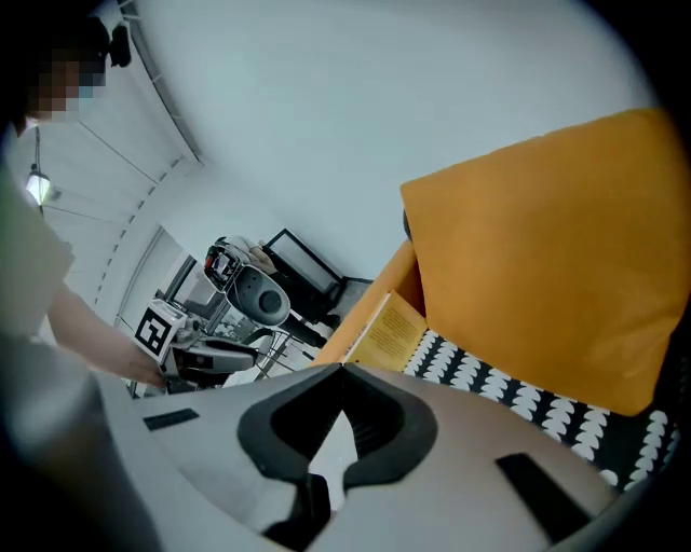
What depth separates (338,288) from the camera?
2001 mm

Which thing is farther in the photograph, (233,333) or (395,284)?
(233,333)

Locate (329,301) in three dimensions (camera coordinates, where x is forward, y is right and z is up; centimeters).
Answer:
(183.9, -19.0, -26.0)

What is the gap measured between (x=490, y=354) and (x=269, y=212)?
2182 millimetres

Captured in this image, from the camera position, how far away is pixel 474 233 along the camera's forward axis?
212 millimetres

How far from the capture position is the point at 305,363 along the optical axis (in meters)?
1.498

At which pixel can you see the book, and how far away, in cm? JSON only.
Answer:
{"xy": [394, 330], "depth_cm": 39.0}

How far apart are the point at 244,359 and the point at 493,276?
0.399 m

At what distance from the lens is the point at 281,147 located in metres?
0.687

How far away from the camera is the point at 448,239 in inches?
10.54

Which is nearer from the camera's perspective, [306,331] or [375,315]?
[375,315]

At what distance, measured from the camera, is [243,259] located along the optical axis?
3.412 feet

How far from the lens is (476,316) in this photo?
24.9 cm

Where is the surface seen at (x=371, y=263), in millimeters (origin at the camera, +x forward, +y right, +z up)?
(1169, 181, 106)

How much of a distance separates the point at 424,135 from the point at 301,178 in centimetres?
71.2

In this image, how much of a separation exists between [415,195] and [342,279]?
173.3 cm

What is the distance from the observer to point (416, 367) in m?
0.371

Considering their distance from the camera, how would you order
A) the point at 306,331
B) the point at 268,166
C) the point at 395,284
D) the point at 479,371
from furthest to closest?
the point at 306,331 > the point at 268,166 > the point at 395,284 > the point at 479,371
